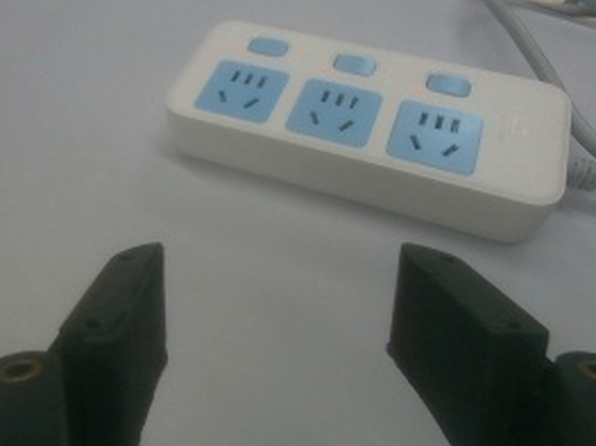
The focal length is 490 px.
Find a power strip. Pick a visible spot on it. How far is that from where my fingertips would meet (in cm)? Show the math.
Where the fingertips would meet: pixel (276, 275), depth ≈ 11.2 cm
Power strip: pixel (427, 139), depth ≈ 19.8 cm
Forward = object depth - fingertip depth = 19.8 - 11.2 = 8.6 cm
Right of the fingertips ≈ 6.8 cm
Down from the fingertips ≈ -5.0 cm
Distance = sqrt(forward^2 + right^2 + down^2) = sqrt(8.6^2 + 6.8^2 + (-5.0)^2) = 12.0 cm
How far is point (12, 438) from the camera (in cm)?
5.6
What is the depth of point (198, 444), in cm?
17.0
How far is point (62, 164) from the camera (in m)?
0.24
